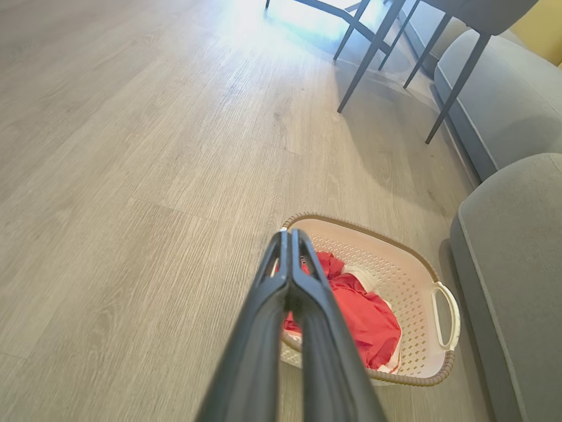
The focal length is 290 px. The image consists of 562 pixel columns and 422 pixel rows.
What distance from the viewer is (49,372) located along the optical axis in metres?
0.399

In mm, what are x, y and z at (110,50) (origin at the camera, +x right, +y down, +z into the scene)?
(-535, -505, 891)

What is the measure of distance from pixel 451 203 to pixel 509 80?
1.867 ft

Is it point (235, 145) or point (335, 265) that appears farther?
point (235, 145)

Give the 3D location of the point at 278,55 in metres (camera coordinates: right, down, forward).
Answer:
(-0.010, -0.667, 1.199)

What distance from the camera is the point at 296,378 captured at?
0.467 meters

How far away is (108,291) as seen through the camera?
0.480 metres

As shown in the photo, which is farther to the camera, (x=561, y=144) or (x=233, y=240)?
(x=561, y=144)

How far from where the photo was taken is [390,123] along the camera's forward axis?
111.9 centimetres

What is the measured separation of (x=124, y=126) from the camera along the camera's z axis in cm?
71.4

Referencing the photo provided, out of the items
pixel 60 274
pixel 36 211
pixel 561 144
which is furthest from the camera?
pixel 561 144

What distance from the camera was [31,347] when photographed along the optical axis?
41.1 cm

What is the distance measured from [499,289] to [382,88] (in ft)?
3.566

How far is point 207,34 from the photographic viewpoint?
3.710ft

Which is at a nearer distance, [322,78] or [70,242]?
[70,242]

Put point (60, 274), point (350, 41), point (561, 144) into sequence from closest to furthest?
point (60, 274) → point (561, 144) → point (350, 41)

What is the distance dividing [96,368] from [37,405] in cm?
7.5

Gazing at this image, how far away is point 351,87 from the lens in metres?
1.006

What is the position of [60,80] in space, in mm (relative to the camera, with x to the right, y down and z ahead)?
(-584, -345, 752)

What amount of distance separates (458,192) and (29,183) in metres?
1.172

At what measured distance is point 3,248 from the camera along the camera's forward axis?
18.87 inches

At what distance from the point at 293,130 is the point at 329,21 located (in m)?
1.219

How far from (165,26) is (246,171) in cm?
78.5
